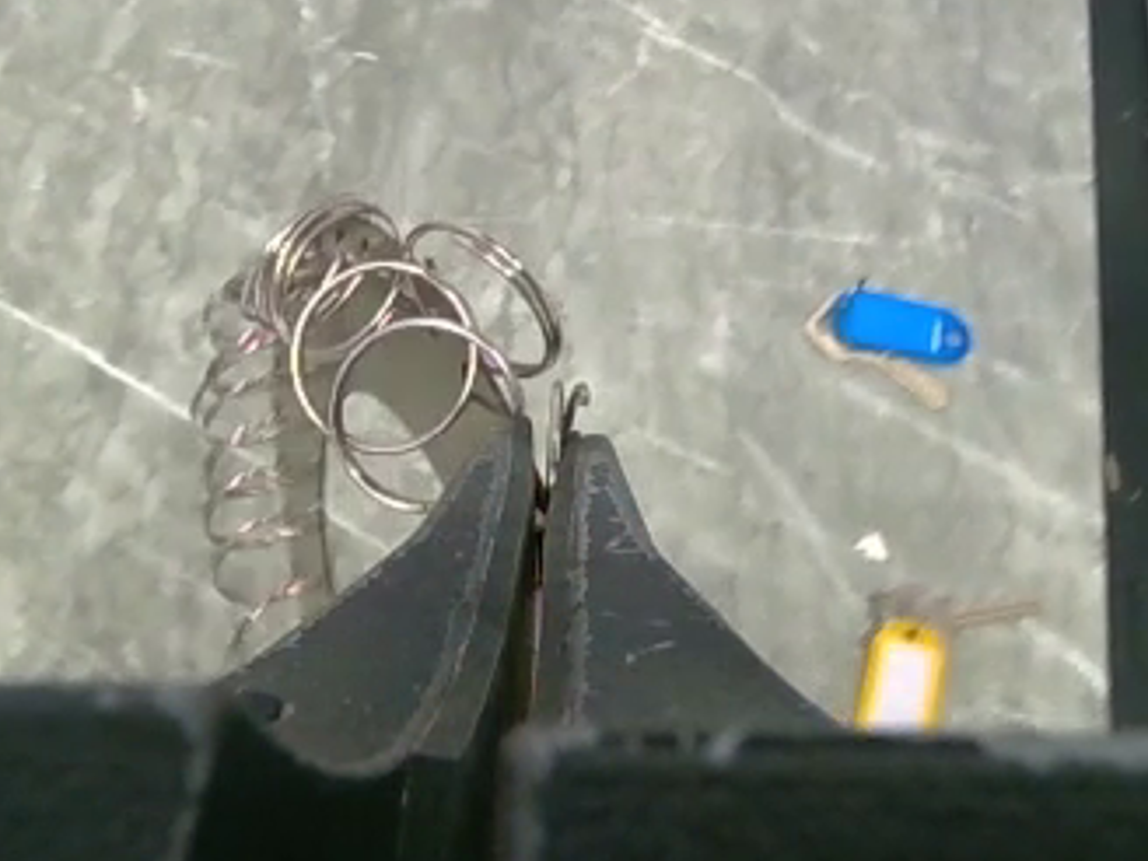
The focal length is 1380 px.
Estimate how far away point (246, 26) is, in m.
0.53
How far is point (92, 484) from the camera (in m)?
0.42
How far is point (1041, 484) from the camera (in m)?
0.44
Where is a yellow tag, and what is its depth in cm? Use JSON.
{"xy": [908, 659], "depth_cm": 40.1}
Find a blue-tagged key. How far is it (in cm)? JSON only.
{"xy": [869, 320], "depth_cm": 46.3}
